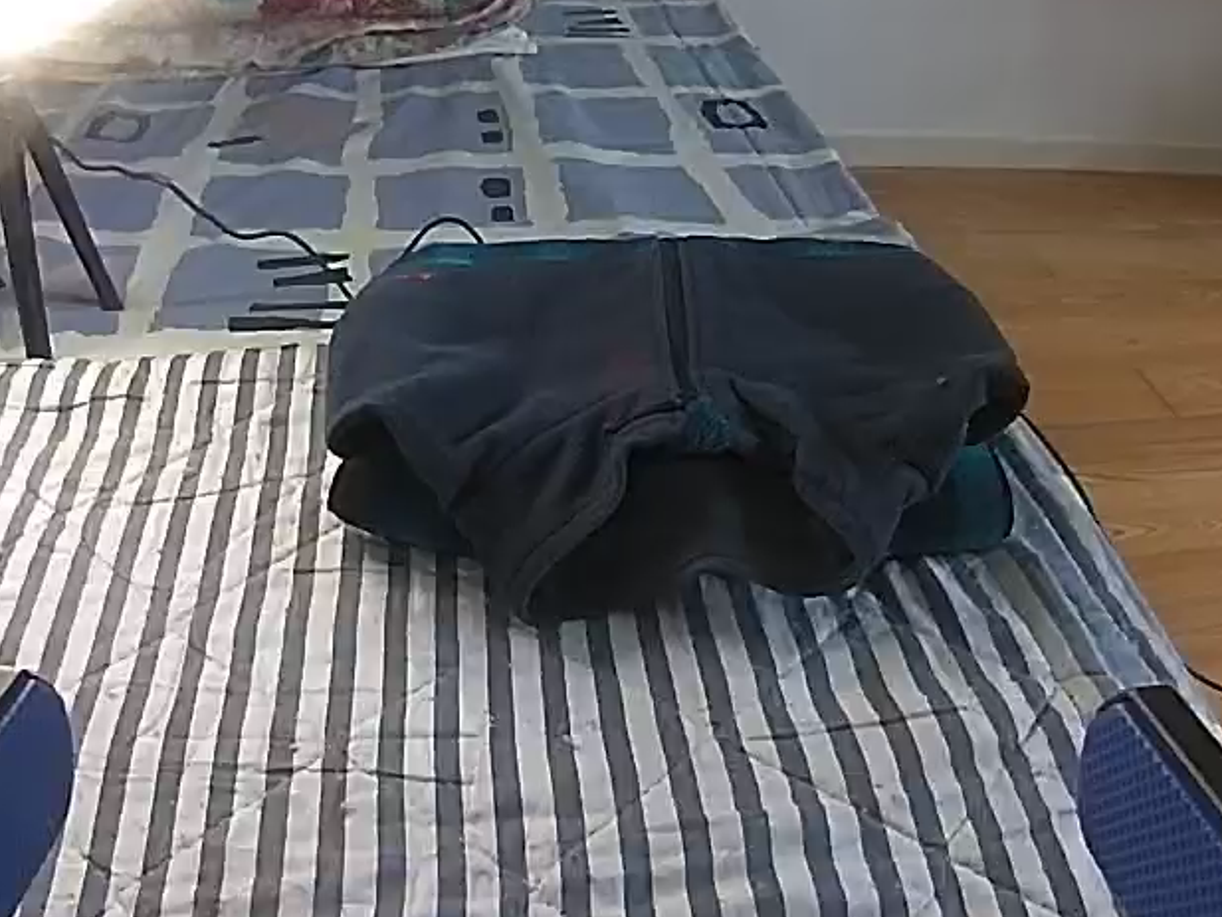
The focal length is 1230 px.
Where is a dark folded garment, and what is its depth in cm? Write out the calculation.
Position in the image: (672, 410)
Endpoints: (325, 431), (1011, 426)
Span in pixels = sqrt((1011 - 325)**2 + (431 - 426)**2) = 686 px
Physical span ~ 34.8 cm
Depth = focal length * physical span / span in pixels = 1230 * 34.8 / 686 = 62.4 cm
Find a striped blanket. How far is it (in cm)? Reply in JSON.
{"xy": [474, 846], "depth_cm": 43.5}
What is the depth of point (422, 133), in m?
1.13
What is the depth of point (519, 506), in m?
0.56
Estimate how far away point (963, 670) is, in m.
0.52
